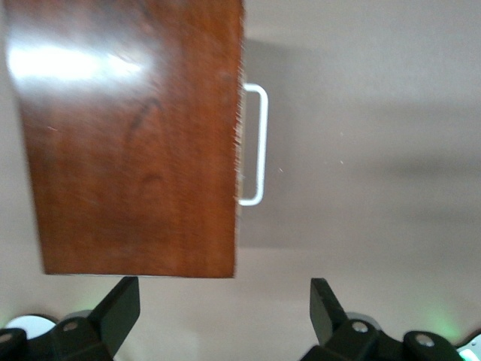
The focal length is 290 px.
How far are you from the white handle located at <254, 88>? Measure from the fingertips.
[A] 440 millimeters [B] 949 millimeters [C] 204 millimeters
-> A
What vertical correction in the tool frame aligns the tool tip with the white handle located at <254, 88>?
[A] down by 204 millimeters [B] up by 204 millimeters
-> B
